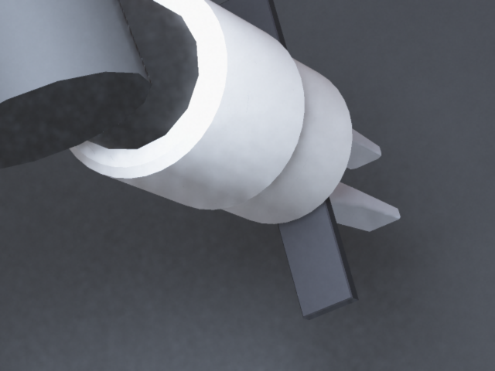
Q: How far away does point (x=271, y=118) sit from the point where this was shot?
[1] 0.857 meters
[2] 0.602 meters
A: [2]
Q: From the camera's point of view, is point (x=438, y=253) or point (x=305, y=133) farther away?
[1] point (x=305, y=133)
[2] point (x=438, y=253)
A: [2]
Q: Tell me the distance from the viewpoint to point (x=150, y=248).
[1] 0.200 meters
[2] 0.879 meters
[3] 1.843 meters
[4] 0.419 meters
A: [2]
